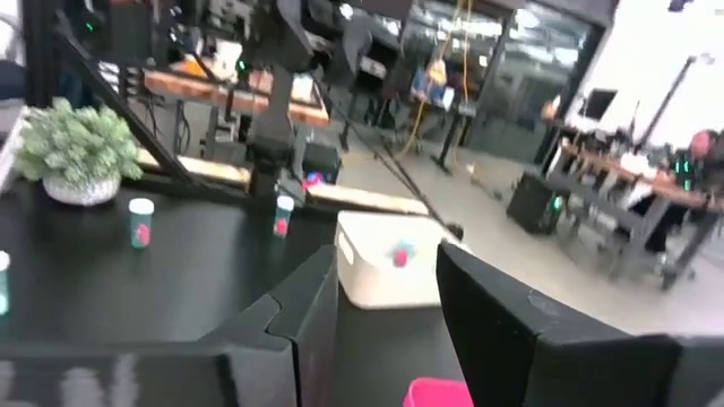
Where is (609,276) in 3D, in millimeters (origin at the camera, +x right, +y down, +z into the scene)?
(2152, 656, 3142)

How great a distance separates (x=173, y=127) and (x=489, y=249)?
8.112 feet

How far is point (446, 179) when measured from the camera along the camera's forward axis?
4685 mm

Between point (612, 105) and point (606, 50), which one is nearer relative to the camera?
point (612, 105)

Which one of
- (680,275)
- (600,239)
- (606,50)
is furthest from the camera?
(606,50)

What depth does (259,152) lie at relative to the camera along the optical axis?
67.3cm

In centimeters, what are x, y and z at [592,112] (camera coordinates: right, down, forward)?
(254.7, -96.9, 399.5)

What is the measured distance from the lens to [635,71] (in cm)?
403.2

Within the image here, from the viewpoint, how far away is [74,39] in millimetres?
582

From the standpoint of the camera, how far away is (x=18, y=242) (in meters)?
0.456

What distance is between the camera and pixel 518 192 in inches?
149.75

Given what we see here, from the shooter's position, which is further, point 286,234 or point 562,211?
point 562,211

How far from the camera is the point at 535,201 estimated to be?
3614 millimetres

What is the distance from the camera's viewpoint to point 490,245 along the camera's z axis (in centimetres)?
312.0

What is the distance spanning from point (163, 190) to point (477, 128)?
488.0cm

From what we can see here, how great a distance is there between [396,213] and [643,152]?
3.812 meters

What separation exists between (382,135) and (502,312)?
4950mm
